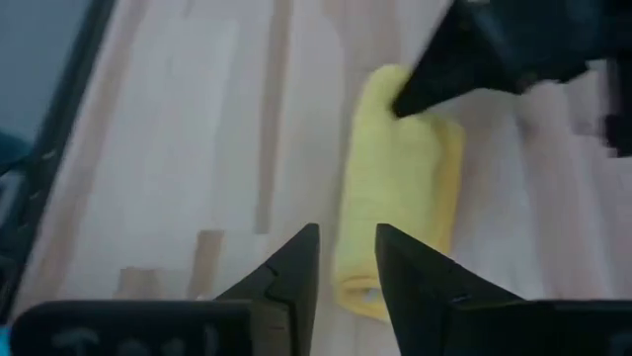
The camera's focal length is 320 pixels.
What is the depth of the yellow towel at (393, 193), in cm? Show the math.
Physical span ≈ 7.6 cm
Opposite edges: (344, 186), (455, 203)
Span in pixels = sqrt((455 - 344)^2 + (203 - 186)^2) = 112 px
Depth = focal length * physical span / span in pixels = 320 * 7.6 / 112 = 21.7 cm
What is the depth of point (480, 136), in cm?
23.6
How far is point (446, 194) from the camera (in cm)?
21.6
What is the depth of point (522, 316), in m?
0.04
